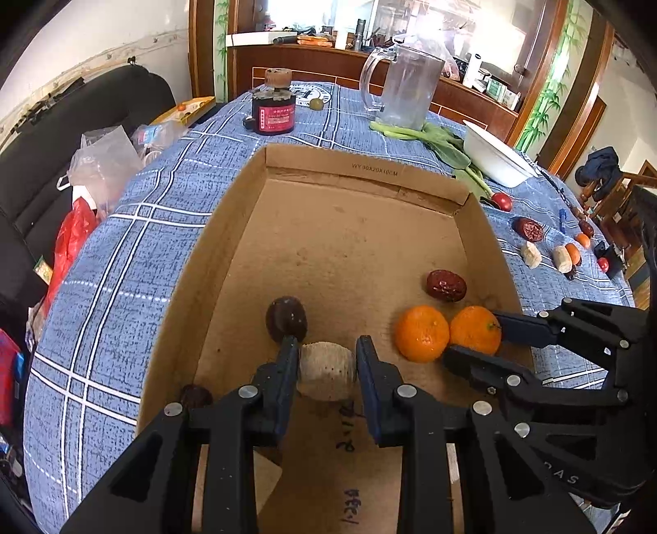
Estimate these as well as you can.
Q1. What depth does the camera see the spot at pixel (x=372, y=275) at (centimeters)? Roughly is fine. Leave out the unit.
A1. 18

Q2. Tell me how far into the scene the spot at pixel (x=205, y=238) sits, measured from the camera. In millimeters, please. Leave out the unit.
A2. 134

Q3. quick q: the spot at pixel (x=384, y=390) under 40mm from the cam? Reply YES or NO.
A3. NO

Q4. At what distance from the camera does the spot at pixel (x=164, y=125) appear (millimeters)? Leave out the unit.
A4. 592

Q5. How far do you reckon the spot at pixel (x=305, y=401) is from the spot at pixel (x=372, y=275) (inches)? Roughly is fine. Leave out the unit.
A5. 4

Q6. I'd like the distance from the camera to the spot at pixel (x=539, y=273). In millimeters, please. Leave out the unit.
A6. 214

